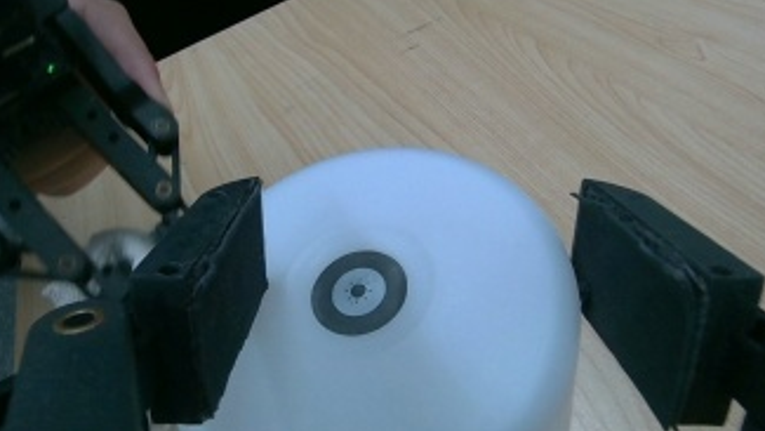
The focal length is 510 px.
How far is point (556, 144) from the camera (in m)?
0.279
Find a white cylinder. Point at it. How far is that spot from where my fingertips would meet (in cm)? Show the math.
Where the fingertips would meet: at (416, 210), depth ≈ 11.2 cm
White cylinder: at (406, 363), depth ≈ 7.7 cm
Forward = object depth − fingertip depth = 7.7 − 11.2 = -3.5 cm
Right of the fingertips ≈ -0.4 cm
Down from the fingertips ≈ 2.1 cm
Total distance = √(forward² + right² + down²) = √((-3.5)² + (-0.4)² + 2.1²) = 4.1 cm
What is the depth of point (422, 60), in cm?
36.7
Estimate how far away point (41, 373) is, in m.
0.055
